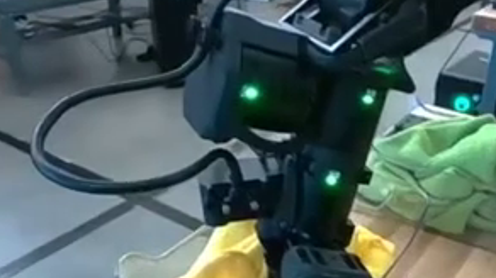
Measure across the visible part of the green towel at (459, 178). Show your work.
Actual size ≈ 14.6 cm
Edges: (439, 229), (486, 116)
Apparent size = √((486 − 439)² + (229 − 116)²) = 122 px
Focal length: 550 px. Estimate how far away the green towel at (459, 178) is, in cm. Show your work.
Distance from the camera = focal length × actual size / apparent size = 550 × 14.6 / 122 = 65.8 cm
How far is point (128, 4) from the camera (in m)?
4.22
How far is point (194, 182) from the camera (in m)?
2.49
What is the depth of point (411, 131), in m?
0.65
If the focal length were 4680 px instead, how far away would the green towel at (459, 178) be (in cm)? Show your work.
Distance from the camera = focal length × actual size / apparent size = 4680 × 14.6 / 122 = 560.1 cm
